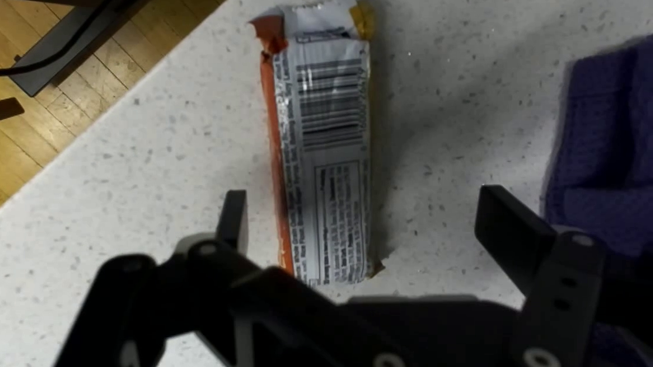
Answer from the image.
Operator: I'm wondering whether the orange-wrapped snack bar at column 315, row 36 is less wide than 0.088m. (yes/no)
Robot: yes
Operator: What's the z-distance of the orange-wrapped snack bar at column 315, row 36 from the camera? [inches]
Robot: Around 6.0in.
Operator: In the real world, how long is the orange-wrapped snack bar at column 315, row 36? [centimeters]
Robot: My estimate is 11.1cm.
